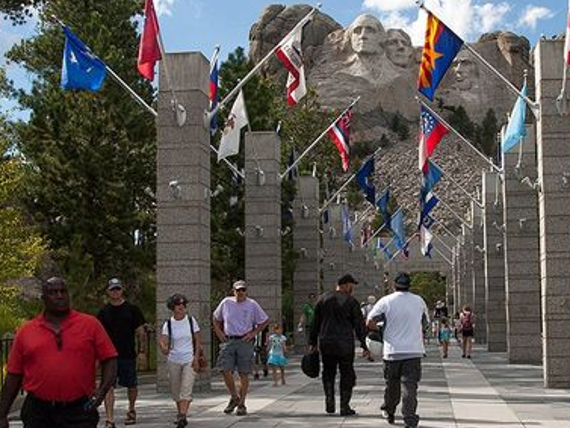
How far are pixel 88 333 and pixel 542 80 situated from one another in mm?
13168

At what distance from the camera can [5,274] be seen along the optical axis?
22.8 meters

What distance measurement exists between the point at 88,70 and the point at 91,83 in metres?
0.25

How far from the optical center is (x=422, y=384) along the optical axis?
19.3m

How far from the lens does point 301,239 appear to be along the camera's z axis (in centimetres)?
3511

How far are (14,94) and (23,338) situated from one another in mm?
37318

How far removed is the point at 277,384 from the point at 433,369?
569cm

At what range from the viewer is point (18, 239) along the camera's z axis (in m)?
23.7

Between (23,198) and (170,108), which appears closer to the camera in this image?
(170,108)

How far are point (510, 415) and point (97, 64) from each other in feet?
32.2

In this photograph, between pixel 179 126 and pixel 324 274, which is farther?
pixel 324 274

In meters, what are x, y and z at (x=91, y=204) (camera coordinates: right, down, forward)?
(-6.31, -0.30, 34.35)

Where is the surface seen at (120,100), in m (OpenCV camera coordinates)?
(-5.46, -3.78, 34.88)

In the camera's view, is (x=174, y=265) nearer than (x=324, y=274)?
Yes

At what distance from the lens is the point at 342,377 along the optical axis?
13426mm

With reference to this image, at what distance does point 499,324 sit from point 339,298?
922 inches

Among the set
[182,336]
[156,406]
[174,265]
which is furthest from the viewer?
[174,265]

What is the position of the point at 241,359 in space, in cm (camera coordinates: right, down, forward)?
(-57, 193, 1373)

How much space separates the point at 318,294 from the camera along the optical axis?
3574 cm

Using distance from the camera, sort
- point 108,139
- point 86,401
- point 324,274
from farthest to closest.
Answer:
point 324,274 → point 108,139 → point 86,401

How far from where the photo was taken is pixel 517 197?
27517mm

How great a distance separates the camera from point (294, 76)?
21.8 metres

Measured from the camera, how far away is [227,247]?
3709 cm
